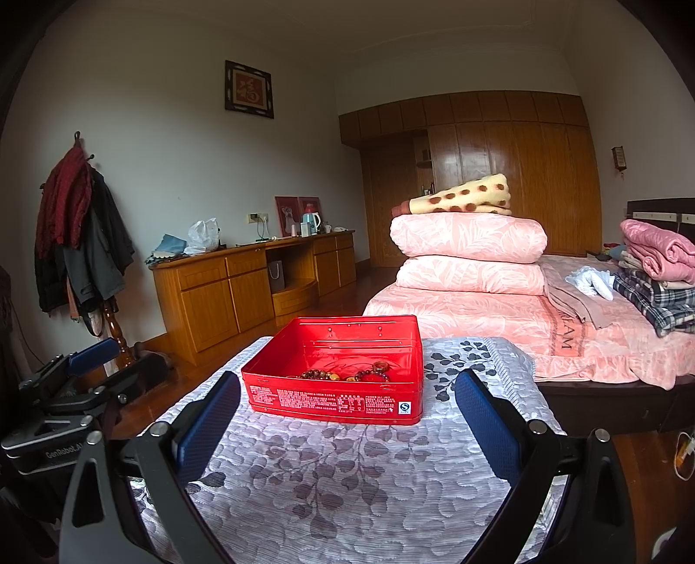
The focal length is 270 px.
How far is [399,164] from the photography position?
373.6 centimetres

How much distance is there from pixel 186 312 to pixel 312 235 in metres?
1.389

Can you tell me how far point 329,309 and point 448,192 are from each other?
5.241ft

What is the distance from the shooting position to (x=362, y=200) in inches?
166.26

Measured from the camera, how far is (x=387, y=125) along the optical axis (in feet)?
10.531

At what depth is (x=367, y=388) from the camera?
301mm

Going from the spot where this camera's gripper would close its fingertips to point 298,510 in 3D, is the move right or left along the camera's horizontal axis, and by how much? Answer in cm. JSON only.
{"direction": "left", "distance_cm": 4.8}

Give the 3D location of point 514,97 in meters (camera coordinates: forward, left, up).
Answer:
(2.194, -2.146, 2.544)

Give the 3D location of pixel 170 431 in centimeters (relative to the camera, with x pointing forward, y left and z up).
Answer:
(6.5, 5.8, -4.4)

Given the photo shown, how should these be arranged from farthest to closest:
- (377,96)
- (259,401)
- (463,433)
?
(377,96)
(259,401)
(463,433)

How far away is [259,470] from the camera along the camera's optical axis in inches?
9.52

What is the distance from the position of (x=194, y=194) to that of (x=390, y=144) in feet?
10.086

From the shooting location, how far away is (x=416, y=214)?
106.8 centimetres

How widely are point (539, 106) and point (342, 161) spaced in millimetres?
3013

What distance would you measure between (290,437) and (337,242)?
8.785ft

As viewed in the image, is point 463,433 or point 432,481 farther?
point 463,433

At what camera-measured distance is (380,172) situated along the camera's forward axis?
155.55 inches

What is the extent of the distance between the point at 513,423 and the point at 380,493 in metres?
0.209

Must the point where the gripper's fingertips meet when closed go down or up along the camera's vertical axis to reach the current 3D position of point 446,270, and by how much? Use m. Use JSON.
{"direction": "up", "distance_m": 0.138}

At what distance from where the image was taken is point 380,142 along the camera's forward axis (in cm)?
358.2

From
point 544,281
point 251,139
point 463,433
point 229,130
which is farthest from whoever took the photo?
point 251,139

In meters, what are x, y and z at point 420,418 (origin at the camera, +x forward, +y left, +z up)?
(0.308, -0.093, -0.158)

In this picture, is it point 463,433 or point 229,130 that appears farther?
point 229,130

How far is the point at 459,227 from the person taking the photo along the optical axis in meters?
0.939

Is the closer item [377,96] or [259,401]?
[259,401]

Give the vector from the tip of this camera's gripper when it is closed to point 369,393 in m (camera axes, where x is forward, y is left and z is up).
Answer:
(0.173, -0.025, -0.080)

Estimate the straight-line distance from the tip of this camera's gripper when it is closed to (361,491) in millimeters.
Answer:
181
